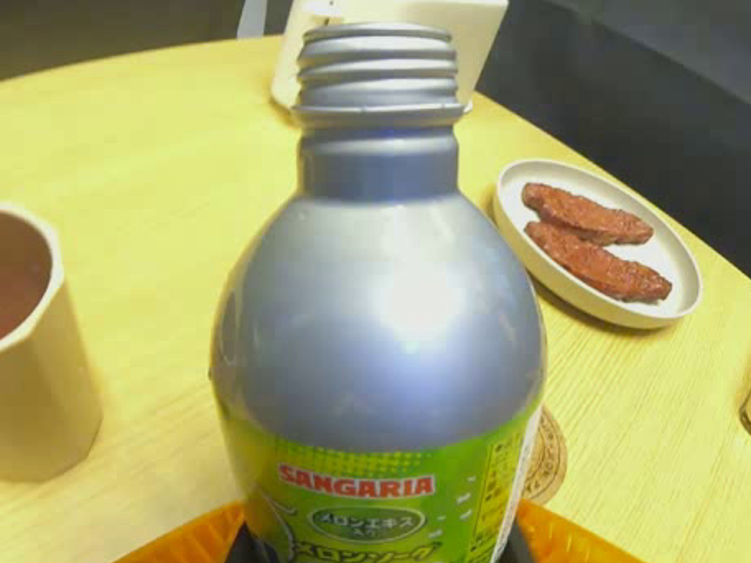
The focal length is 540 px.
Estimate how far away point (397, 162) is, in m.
0.082
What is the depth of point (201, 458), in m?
0.227
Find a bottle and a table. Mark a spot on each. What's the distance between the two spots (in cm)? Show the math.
Bottle: pixel (379, 341), depth ≈ 7.8 cm
Table: pixel (137, 160), depth ≈ 40.2 cm
Difference across the image ≈ 24.3 cm
Depth difference = 40.2 − 7.8 = 32.4 cm
Distance = √(difference across the image² + depth difference²) = √(24.3² + 32.4²) = 40.5 cm
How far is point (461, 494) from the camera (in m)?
0.088
